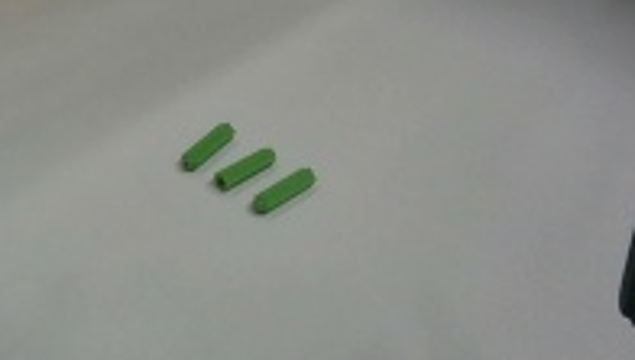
depth at the point at column 234, row 66: 28.8 cm
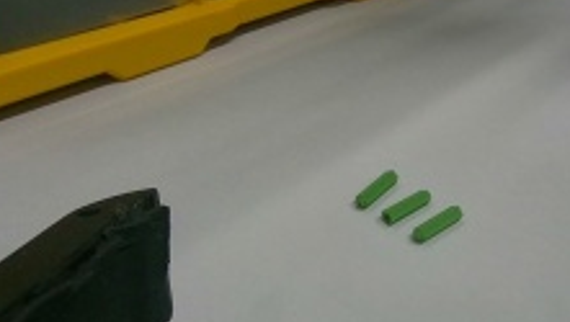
depth at the point at column 566, row 94: 31.6 cm
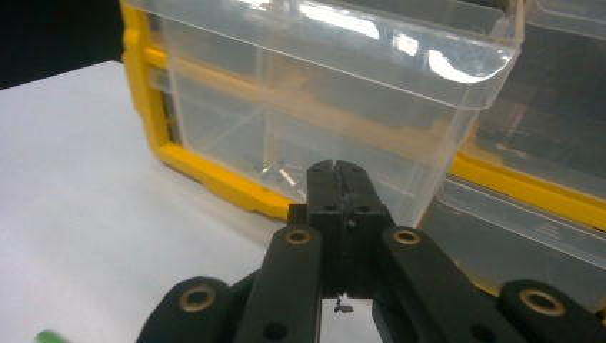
depth at the point at column 35, row 129: 34.9 cm
